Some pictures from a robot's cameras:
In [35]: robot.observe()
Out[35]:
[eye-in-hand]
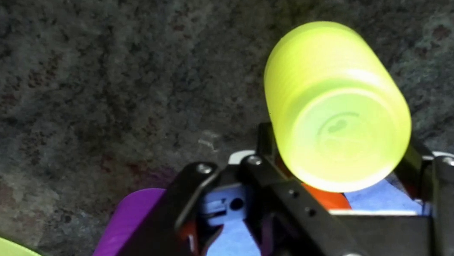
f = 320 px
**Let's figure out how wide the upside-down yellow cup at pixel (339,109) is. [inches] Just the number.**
2

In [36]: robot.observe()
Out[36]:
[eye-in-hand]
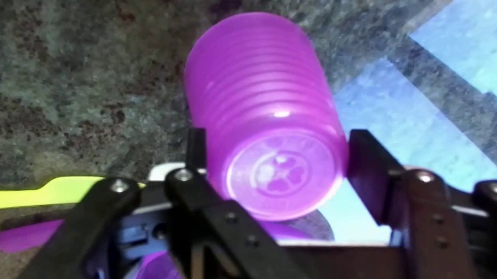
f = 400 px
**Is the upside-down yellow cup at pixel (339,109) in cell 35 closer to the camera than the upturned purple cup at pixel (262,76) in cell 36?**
Yes

